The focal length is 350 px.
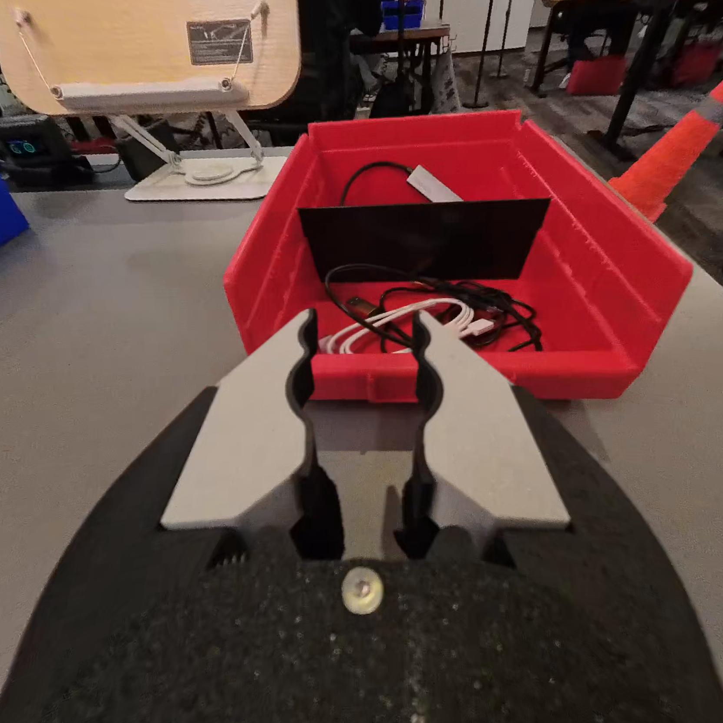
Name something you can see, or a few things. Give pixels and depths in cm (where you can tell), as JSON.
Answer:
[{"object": "orange cone", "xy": [683, 142], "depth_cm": 134.6}, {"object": "red bin", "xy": [584, 292], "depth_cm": 22.0}, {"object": "black divider", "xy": [421, 242], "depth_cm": 29.0}, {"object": "white cable", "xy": [425, 305]}, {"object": "white stand", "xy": [205, 178], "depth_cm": 51.7}, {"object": "grey hub", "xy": [432, 186], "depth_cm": 35.6}]

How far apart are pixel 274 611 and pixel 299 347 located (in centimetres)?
7.0

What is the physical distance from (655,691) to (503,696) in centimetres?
1.8

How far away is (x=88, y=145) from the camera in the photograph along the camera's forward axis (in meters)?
2.176

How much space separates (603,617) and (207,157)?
755mm

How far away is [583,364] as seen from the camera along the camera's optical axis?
18.0 centimetres

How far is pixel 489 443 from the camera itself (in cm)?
7.7

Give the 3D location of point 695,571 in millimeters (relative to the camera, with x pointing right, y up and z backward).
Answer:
(154, -95, -162)

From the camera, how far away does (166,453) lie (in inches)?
3.01

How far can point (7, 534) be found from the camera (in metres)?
0.199

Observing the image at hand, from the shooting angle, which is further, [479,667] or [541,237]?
[541,237]

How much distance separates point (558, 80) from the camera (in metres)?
3.749

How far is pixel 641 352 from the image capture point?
173 mm

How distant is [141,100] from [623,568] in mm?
540

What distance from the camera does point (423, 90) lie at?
6.444 feet

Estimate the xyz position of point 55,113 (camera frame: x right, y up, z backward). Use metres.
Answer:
(-0.355, 0.291, -0.403)

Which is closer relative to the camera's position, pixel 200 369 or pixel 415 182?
pixel 200 369

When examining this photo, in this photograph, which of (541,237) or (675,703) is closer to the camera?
(675,703)
